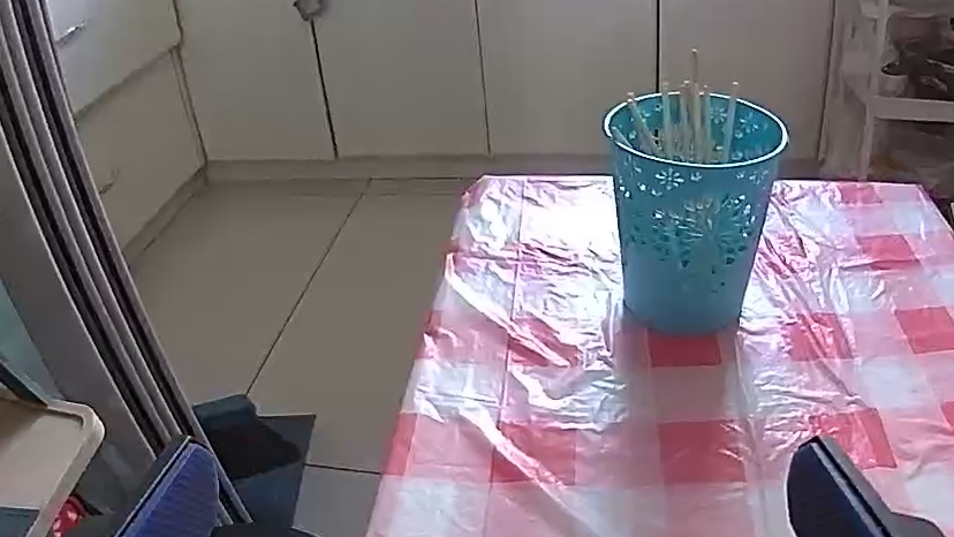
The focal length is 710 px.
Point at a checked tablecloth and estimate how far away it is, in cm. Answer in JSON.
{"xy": [734, 451], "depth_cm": 44.3}
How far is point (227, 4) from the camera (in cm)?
146.1
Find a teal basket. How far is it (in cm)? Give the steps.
Location: (694, 232)
Endpoints: (617, 218), (765, 217)
Size in the image = sqrt((765 - 617)**2 + (218 - 217)**2) = 148 px
Real size ~ 10.9 cm
Depth = focal length * real size / size in the image = 710 * 10.9 / 148 = 52.3 cm
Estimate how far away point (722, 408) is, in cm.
47.8
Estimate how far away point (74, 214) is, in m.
0.44
